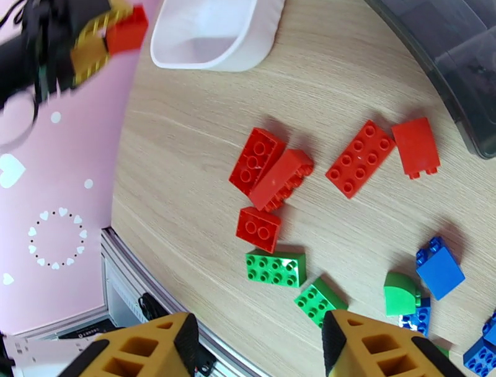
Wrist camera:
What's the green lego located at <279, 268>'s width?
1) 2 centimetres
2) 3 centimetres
2
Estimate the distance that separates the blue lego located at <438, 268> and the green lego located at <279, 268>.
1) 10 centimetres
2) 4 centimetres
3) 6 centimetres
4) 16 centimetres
4
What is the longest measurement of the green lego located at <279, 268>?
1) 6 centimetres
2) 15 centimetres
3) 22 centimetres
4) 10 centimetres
1
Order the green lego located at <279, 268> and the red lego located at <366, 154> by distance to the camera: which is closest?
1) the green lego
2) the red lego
2
